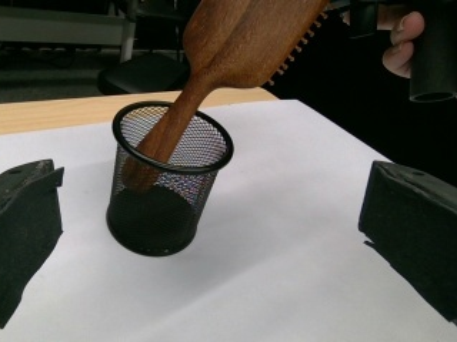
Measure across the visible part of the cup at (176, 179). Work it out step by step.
Real size: about 7.5 cm
Edge pixels: (114, 176), (213, 182)
Apparent size = sqrt((213 - 114)^2 + (182 - 176)^2) = 99 px
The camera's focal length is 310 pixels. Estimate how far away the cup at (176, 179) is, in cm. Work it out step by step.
Depth = focal length * real size / apparent size = 310 * 7.5 / 99 = 23.5 cm
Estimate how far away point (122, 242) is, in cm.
26.0
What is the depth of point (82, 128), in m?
0.370
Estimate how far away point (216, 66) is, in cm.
22.6
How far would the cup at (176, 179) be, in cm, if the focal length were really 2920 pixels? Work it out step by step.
Depth = focal length * real size / apparent size = 2920 * 7.5 / 99 = 221.2 cm
